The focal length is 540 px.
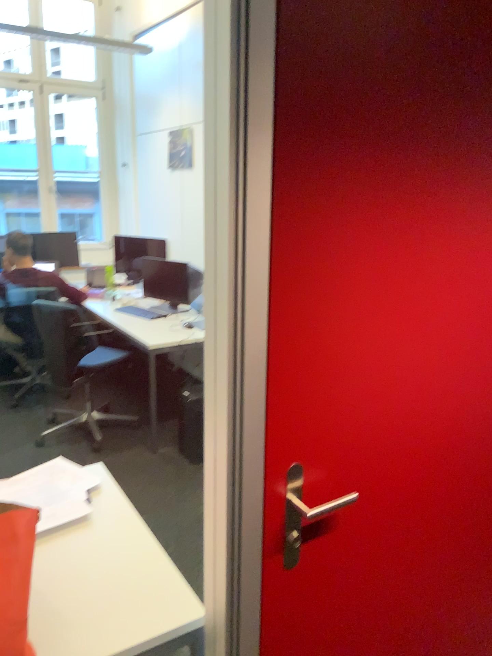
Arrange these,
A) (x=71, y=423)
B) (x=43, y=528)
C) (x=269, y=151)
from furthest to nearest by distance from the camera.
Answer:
(x=71, y=423)
(x=43, y=528)
(x=269, y=151)

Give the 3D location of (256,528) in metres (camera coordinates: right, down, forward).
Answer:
(0.02, 0.40, 1.05)

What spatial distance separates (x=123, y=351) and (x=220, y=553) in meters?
2.66

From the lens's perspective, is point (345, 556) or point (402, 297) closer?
point (402, 297)

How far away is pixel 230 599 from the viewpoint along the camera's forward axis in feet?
3.50

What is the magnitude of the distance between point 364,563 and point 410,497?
0.63ft

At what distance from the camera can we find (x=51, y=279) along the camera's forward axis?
421cm

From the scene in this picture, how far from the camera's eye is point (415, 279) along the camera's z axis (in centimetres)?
114

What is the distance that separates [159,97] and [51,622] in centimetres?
429

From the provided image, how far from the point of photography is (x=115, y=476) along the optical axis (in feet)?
10.6

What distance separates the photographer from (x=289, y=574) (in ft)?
3.70

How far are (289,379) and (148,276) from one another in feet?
11.4

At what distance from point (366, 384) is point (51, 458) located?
2.80 meters

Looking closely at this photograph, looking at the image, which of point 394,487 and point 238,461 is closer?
point 238,461

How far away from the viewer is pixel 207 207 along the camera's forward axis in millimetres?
931

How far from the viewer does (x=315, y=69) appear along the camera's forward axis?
2.95ft

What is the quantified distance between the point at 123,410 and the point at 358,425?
3.12m

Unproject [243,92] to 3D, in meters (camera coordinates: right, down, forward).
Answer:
(0.00, -0.36, 0.85)

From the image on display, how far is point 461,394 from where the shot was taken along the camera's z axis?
4.38 ft

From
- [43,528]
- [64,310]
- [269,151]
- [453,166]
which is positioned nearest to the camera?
[269,151]

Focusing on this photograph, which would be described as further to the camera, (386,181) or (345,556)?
(345,556)

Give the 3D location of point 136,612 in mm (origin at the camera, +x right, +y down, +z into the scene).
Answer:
(-248, 661, 1232)

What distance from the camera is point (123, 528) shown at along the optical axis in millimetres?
1567
